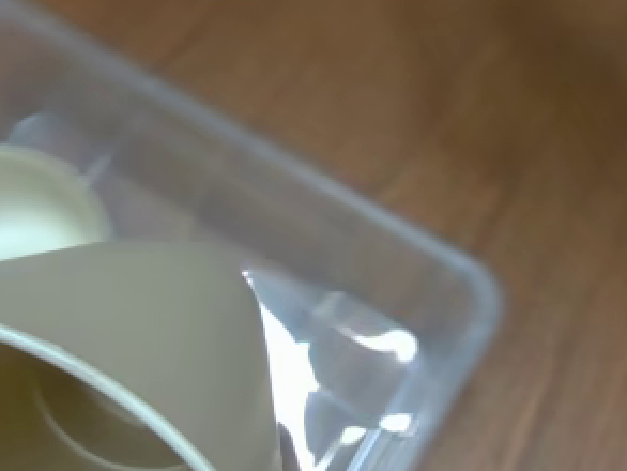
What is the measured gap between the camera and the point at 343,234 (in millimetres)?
516

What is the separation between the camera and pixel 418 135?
0.545 meters

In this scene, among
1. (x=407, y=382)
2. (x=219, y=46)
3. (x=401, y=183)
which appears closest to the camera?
(x=407, y=382)

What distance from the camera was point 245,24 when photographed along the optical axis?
1.898ft

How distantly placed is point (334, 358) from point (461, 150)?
0.616ft

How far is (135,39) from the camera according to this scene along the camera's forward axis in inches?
22.53

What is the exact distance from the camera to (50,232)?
46.1 cm

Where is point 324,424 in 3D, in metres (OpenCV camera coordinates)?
(0.007, 0.129, 0.467)

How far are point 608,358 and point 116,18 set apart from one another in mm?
463

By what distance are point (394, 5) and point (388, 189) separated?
16.4cm

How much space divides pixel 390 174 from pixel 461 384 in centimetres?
16.4

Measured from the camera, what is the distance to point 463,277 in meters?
0.506

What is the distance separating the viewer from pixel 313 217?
52.1 cm

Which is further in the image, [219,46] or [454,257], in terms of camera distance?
[219,46]

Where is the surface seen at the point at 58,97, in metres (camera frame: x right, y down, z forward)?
(-0.203, -0.109, 0.553)

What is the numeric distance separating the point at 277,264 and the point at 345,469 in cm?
15.2

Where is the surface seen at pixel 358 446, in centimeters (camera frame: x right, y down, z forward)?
(3.0, 14.2, 46.2)

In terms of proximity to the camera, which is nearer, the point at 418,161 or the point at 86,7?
the point at 418,161

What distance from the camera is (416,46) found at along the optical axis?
0.574 metres

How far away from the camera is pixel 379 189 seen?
0.529m

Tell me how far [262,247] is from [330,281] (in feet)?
0.185

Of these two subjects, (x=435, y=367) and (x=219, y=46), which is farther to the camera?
(x=219, y=46)

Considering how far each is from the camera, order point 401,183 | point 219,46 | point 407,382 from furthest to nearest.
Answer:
point 219,46, point 401,183, point 407,382
